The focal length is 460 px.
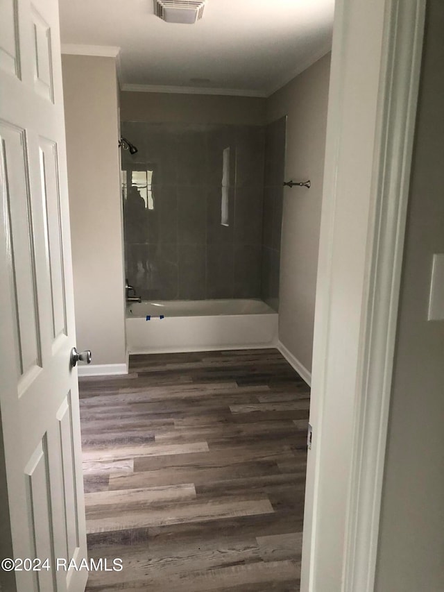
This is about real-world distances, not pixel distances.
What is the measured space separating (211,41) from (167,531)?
9.79 feet

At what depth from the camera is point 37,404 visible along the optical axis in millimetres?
1195

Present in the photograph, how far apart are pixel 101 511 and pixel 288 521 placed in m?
0.90

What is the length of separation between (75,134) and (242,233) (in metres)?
2.08

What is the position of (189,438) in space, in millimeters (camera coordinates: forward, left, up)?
(2865, 205, -890)

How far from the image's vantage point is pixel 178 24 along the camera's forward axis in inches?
109

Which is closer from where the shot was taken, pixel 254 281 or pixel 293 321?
pixel 293 321

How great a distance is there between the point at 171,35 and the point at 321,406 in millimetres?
2797

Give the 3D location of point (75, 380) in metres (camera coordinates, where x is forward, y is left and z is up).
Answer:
(1.64, 0.52, -0.30)

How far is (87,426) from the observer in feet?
9.91

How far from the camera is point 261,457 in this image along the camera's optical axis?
8.78ft

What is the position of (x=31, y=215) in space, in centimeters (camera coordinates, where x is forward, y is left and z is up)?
(118, 49, 21)

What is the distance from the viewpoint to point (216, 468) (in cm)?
257

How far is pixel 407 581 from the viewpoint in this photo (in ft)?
3.37

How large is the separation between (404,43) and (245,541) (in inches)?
78.2

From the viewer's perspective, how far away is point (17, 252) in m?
1.07

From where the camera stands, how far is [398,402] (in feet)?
3.04

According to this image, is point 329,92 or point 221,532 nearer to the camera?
point 329,92

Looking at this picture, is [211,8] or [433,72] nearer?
[433,72]

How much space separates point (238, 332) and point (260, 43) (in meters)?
2.48

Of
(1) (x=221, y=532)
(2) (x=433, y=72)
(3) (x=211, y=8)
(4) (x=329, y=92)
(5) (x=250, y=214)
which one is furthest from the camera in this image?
(5) (x=250, y=214)

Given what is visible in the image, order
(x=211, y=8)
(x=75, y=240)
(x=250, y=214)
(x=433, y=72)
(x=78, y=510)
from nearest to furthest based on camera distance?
(x=433, y=72) → (x=78, y=510) → (x=211, y=8) → (x=75, y=240) → (x=250, y=214)

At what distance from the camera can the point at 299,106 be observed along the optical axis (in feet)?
12.3
